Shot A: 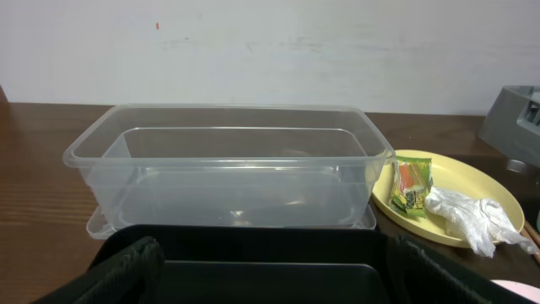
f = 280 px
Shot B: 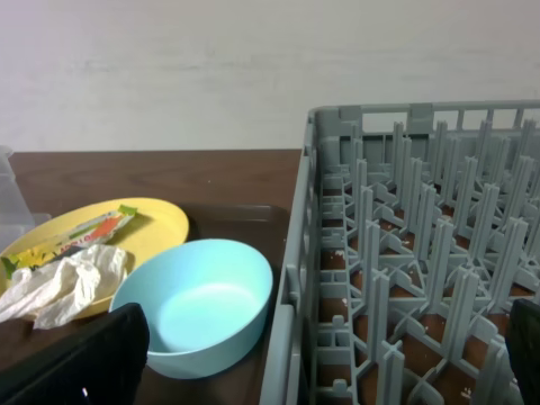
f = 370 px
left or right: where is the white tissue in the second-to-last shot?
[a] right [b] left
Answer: a
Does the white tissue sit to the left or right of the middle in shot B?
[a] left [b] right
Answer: a
